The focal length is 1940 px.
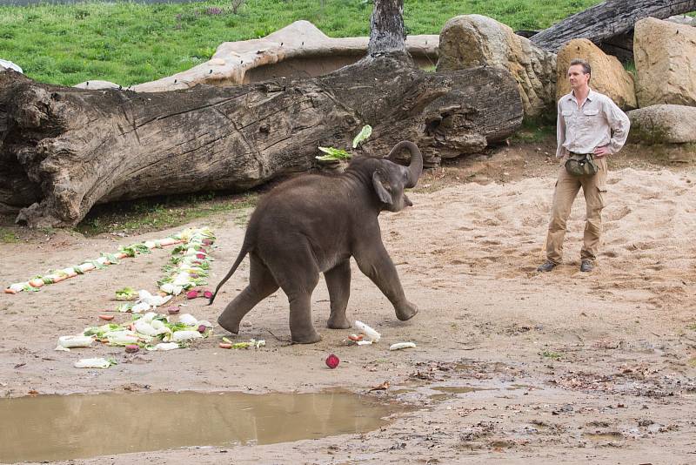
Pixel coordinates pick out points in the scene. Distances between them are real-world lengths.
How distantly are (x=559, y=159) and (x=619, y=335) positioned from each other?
14.9 m

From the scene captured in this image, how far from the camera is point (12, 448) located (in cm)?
1103

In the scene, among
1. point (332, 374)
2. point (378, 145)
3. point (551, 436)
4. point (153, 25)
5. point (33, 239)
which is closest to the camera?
point (551, 436)

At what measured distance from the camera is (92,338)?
16094 millimetres

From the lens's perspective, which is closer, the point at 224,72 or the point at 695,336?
the point at 695,336

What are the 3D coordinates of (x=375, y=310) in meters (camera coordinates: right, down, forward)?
(0.26, 0.73, 18.22)

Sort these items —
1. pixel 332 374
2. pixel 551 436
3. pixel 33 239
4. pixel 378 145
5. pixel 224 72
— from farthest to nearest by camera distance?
pixel 224 72
pixel 378 145
pixel 33 239
pixel 332 374
pixel 551 436

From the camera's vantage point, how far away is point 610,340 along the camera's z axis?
1569 centimetres

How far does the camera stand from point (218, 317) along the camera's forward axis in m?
17.1

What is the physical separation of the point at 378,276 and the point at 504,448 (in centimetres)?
682

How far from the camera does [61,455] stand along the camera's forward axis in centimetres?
1073

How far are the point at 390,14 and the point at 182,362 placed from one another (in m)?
18.1

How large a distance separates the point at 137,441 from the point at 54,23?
125ft

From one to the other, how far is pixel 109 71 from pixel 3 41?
421 centimetres

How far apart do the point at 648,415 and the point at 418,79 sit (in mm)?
17797

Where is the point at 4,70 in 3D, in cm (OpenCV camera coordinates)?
(-419, -197, 2364)

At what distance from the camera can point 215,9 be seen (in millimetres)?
51875

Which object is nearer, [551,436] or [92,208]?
[551,436]

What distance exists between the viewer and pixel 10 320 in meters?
17.5

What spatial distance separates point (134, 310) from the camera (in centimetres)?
1805

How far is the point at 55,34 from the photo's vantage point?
152ft

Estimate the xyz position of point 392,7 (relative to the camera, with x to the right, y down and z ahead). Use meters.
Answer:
(0.74, -3.74, 32.19)

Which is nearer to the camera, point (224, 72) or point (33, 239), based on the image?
point (33, 239)
